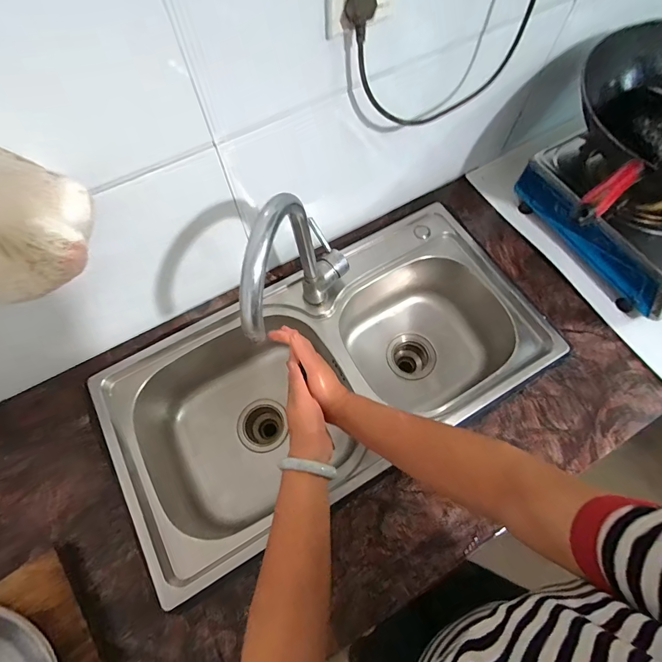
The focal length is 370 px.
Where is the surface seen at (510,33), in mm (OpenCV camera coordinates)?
(239, -397, 489)

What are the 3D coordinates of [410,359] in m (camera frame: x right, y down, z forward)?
(0.196, 0.071, 0.900)

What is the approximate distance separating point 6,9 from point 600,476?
1.889 meters

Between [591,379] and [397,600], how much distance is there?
18.41 inches

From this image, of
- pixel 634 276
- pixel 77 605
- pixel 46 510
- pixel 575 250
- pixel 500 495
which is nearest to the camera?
pixel 500 495

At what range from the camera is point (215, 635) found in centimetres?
50.0

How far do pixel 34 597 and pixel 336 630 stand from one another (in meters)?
0.402

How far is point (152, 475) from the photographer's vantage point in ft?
1.973

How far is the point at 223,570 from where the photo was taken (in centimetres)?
51.9

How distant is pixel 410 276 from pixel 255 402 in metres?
0.431

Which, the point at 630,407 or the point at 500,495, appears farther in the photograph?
the point at 630,407

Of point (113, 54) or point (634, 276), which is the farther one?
point (634, 276)

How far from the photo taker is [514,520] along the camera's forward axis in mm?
355

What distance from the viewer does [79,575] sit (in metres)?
0.527

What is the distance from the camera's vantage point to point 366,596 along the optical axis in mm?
517

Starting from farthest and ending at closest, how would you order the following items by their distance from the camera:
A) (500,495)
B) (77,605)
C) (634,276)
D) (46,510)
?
(634,276) > (46,510) > (77,605) > (500,495)

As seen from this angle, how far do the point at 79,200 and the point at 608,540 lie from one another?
537 millimetres

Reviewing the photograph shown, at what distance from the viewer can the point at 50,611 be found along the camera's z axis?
1.567 feet

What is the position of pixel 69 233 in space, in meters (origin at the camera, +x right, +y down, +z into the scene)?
(-0.242, -0.090, 0.340)

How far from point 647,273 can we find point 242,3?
2.662 feet

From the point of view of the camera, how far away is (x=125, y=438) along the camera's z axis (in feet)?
1.964

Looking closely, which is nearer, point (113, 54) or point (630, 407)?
point (113, 54)

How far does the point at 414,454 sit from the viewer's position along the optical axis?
427 millimetres
